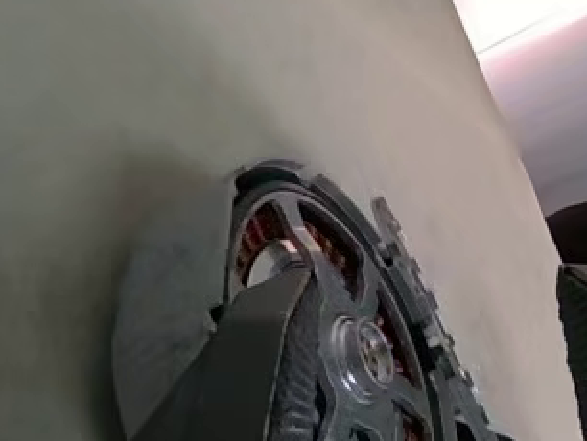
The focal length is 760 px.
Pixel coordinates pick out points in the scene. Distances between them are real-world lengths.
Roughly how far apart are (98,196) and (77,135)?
14 mm

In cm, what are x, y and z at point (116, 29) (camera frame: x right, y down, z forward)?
(-4.4, -4.8, 19.3)

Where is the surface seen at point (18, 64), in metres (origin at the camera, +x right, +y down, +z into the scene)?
(-0.054, -0.031, 0.155)

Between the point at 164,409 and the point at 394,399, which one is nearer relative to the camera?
the point at 164,409

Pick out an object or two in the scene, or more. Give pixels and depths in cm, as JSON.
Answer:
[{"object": "spoked rotor", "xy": [361, 401], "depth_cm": 17.8}]

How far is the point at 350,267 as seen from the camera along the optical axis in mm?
194

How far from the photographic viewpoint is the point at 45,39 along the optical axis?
0.543ft

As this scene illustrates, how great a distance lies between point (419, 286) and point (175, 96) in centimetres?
9.4

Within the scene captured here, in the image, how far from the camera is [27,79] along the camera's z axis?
15.5cm

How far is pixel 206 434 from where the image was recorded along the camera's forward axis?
69 mm

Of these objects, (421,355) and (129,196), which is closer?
(129,196)

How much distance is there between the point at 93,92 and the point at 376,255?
0.296ft

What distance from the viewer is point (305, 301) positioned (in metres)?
0.11

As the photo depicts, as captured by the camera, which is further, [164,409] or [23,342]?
[23,342]

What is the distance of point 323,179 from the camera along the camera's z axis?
19.5 cm

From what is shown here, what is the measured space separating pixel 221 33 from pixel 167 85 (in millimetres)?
52

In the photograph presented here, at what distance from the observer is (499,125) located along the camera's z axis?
77.9cm

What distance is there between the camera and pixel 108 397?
13.3 centimetres
